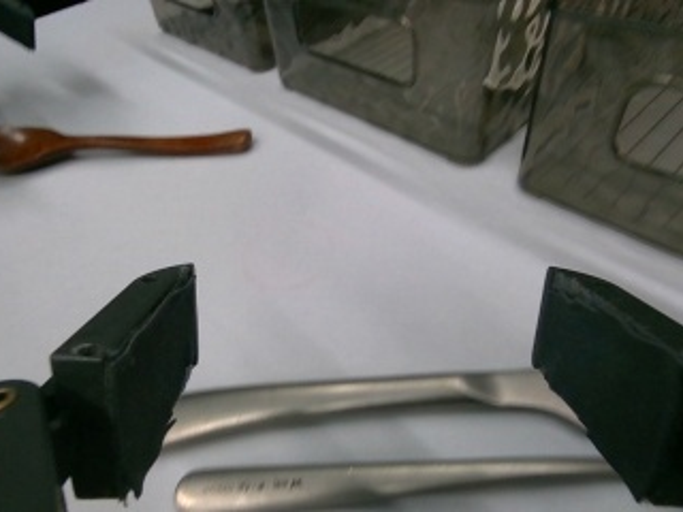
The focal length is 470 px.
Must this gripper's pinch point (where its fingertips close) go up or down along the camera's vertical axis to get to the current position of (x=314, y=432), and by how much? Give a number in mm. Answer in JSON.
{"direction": "down", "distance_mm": 48}

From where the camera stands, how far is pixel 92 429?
0.06m

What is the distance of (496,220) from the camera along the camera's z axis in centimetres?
19.5

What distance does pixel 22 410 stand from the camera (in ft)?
0.18

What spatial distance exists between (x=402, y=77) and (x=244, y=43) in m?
0.14

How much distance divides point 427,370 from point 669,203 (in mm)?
102

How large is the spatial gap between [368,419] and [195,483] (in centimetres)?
5.4

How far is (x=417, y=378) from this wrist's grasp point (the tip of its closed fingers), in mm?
52

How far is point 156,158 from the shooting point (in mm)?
258

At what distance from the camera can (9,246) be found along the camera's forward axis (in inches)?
8.70

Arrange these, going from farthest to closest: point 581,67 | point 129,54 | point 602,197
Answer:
point 129,54 → point 602,197 → point 581,67

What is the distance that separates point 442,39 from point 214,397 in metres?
0.16

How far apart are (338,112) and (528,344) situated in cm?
17.1

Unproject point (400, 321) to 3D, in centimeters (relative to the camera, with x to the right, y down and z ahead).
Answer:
(2.1, 2.3, 16.6)

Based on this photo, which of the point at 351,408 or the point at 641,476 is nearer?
the point at 641,476

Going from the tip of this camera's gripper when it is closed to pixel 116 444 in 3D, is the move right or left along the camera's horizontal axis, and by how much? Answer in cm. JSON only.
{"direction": "left", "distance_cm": 3.4}

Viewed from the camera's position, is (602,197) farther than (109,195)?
No

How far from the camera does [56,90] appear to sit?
342 mm

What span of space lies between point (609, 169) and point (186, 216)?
0.18m

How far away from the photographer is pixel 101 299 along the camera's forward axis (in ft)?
0.62

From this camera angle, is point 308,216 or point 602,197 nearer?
point 602,197

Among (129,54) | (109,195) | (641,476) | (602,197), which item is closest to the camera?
(641,476)

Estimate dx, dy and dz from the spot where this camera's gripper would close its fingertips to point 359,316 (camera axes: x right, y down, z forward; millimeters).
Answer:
(3, 16, 57)

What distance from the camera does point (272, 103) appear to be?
286mm

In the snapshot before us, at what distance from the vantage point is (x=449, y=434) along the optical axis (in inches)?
5.41

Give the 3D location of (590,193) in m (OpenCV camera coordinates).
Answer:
(0.096, -0.024, 0.183)

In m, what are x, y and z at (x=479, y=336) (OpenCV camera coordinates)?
(0.046, 0.027, 0.159)
